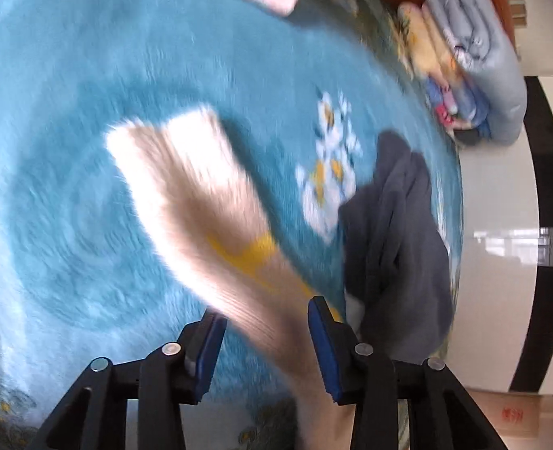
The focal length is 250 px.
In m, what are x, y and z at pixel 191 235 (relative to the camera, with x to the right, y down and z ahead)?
(-0.049, 0.006, 0.138)

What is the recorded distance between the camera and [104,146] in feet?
0.373

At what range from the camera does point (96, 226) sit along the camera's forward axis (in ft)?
0.363

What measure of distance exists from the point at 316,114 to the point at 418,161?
197 mm

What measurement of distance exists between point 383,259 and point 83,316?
25.6 centimetres

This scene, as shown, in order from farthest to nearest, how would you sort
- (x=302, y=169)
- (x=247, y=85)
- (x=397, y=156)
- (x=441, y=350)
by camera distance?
(x=441, y=350), (x=397, y=156), (x=302, y=169), (x=247, y=85)

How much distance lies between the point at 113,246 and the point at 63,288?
4.0cm

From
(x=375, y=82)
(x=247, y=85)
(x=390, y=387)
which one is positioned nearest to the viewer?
(x=390, y=387)

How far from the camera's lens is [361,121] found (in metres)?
0.321

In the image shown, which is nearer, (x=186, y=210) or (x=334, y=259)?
(x=186, y=210)

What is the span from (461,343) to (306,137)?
1746 millimetres

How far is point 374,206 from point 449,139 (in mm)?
1074

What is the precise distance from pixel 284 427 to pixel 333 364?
214mm

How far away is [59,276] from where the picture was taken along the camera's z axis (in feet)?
0.303

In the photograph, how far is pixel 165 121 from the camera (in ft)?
0.465

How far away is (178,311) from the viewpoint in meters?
0.143

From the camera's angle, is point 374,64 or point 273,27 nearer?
point 273,27

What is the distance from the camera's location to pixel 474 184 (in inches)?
46.44

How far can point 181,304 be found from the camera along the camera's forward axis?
14.5cm

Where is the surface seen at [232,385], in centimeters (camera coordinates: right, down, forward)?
(-3.4, 12.6, 16.3)

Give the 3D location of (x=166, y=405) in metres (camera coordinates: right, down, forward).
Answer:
(-0.028, 0.046, 0.047)

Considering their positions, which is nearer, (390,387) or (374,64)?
(390,387)

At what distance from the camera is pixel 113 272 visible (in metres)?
0.116
